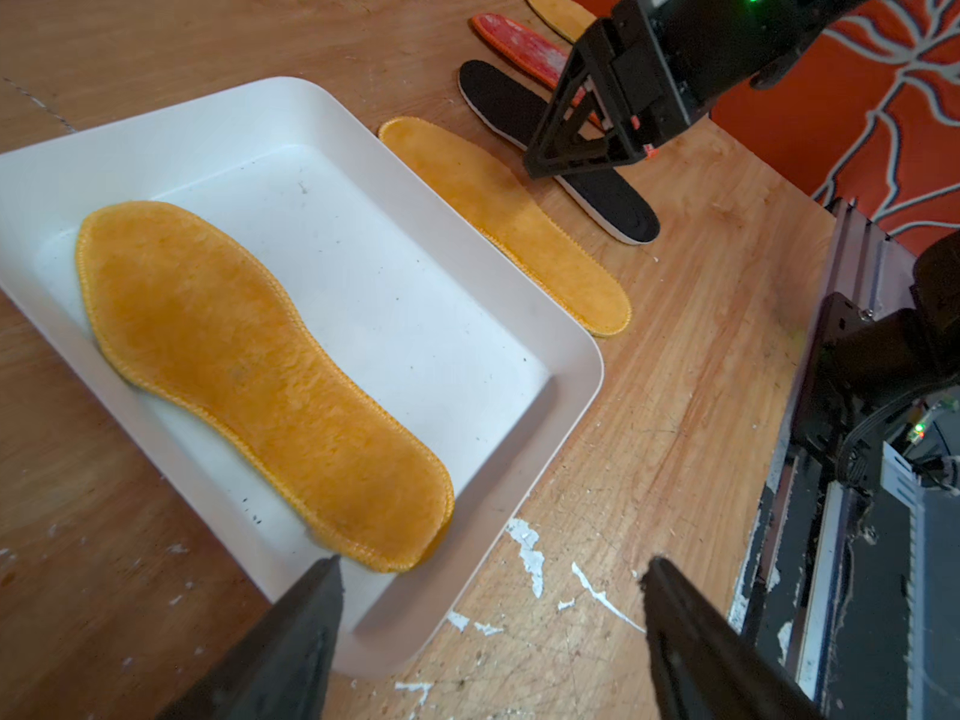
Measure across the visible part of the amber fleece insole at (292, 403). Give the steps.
True span ~ 23.2 cm
Opposite edges: (81, 226), (442, 529)
Span in the image = sqrt((442 - 81)**2 + (529 - 226)**2) = 471 px
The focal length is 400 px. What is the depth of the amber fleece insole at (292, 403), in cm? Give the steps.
Depth = focal length * true span / span in the image = 400 * 23.2 / 471 = 19.7 cm
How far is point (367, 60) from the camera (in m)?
0.359
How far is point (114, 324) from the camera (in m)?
0.190
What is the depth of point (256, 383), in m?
0.194
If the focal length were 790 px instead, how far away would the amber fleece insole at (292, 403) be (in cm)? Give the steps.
Depth = focal length * true span / span in the image = 790 * 23.2 / 471 = 38.9 cm
